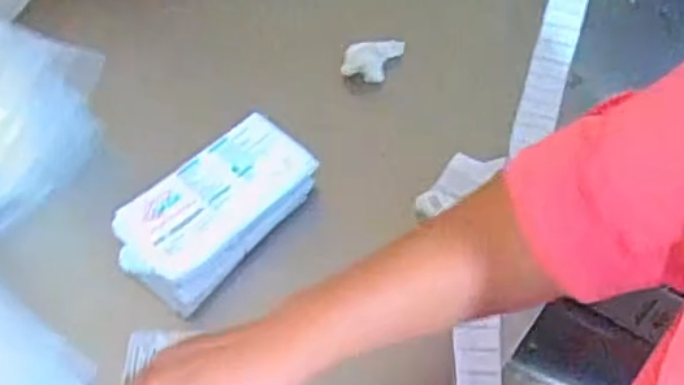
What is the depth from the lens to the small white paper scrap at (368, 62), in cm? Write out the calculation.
Edges: (343, 55), (403, 55)
True size parallel to the image plane ≈ 5.7 cm
Size in the image = 403 - 343 = 60 px
Focal length ≈ 760 px
Distance = focal length * true size / size in the image = 760 * 5.7 / 60 = 72.2 cm
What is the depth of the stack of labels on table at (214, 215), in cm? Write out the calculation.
Edges: (136, 280), (285, 131)
True size parallel to the image plane ≈ 17.0 cm
Size in the image = sqrt((285 - 136)^2 + (280 - 131)^2) = 211 px
Distance = focal length * true size / size in the image = 760 * 17.0 / 211 = 61.2 cm
